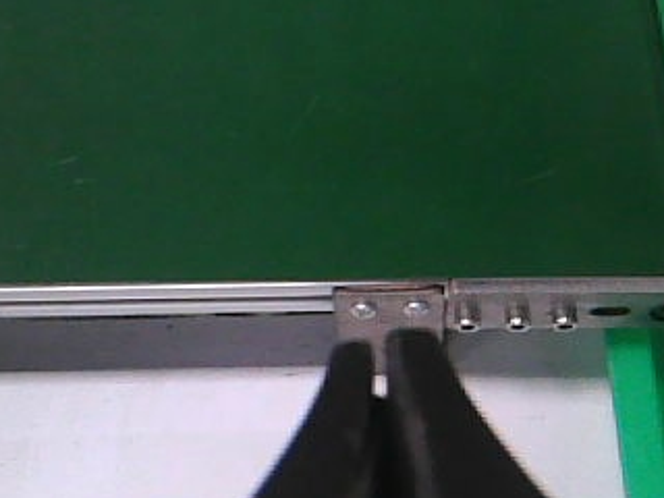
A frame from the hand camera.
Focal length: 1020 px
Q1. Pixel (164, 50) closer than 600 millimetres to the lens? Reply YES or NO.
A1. YES

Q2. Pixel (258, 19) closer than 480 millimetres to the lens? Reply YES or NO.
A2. YES

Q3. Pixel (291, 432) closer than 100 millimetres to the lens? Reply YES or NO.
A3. NO

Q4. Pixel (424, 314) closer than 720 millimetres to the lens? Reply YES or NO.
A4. YES

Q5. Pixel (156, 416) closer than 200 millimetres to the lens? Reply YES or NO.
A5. NO

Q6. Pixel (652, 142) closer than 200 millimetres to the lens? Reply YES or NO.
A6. NO

